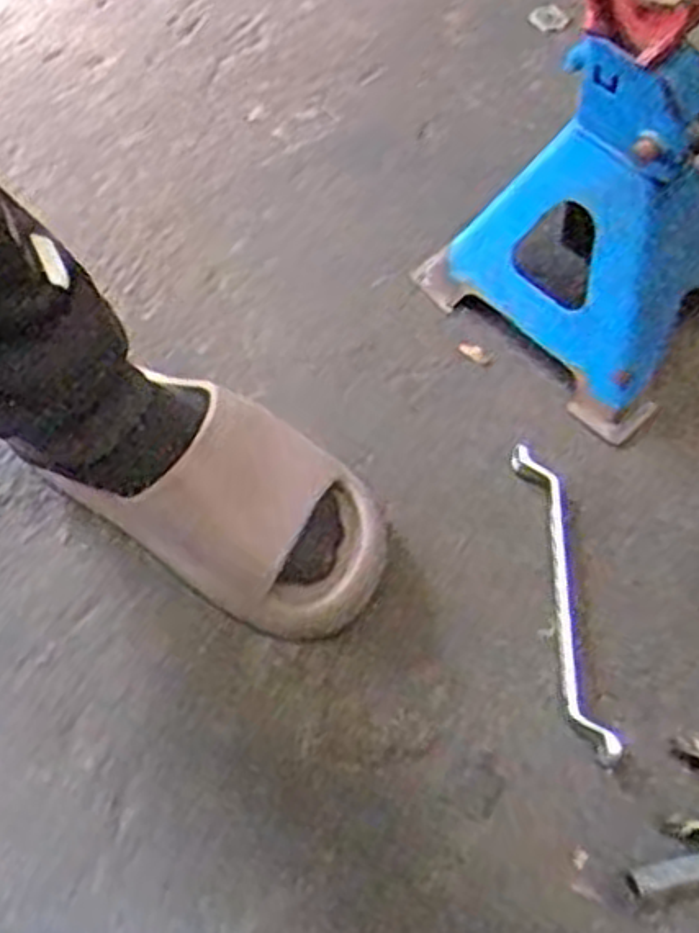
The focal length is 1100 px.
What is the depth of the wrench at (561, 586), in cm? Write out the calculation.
Edges: (528, 448), (602, 763)
Actual size parallel to the image plane ≈ 20.6 cm
Size in pixels = sqrt((602 - 528)^2 + (763 - 448)^2) = 324 px
Depth = focal length * actual size / size in pixels = 1100 * 20.6 / 324 = 69.9 cm
